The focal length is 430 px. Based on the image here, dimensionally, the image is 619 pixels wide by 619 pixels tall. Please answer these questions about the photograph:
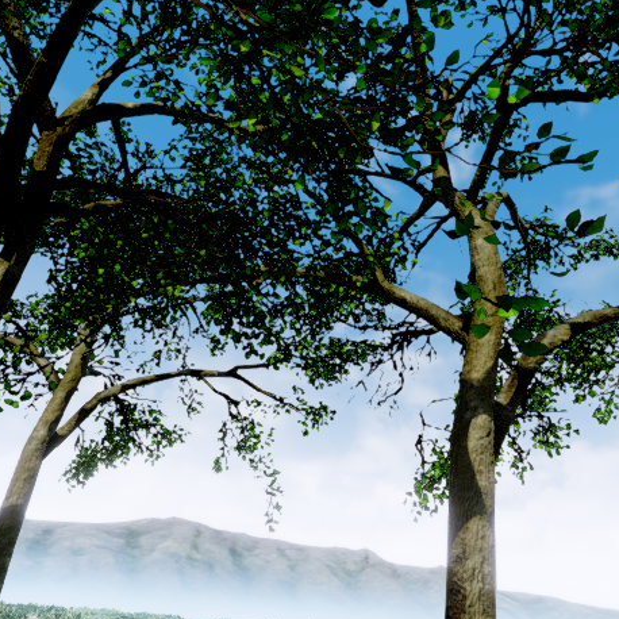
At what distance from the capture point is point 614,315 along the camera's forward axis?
8.78m

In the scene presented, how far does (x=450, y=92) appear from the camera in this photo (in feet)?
45.5

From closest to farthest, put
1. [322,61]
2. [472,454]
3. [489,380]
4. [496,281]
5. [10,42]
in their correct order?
[322,61] → [472,454] → [489,380] → [496,281] → [10,42]

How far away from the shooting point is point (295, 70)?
3298mm

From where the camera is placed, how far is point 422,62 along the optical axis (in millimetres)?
12592

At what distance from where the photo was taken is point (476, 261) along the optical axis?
358 inches

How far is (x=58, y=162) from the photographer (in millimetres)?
9591

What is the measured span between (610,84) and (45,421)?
23.5m

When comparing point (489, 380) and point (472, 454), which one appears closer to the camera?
point (472, 454)

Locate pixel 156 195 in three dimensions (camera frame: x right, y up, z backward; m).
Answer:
(-2.89, 2.19, -8.78)

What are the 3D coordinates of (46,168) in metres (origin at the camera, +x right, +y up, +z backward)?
(-5.23, 2.83, -9.42)

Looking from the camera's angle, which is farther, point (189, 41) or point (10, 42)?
point (189, 41)

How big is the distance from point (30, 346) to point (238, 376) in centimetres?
1070

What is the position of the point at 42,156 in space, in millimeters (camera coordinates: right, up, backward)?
(-5300, 3075, -9419)

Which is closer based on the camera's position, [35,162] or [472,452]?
[472,452]

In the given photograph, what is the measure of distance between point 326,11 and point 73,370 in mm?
21666

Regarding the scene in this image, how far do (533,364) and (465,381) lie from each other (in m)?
1.64

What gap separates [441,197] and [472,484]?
25.3ft

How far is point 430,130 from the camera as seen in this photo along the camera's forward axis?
1256cm

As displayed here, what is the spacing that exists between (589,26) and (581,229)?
9030 mm

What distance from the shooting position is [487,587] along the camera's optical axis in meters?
5.96

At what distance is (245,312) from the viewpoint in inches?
392

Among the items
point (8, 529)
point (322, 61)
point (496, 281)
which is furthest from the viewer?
point (8, 529)
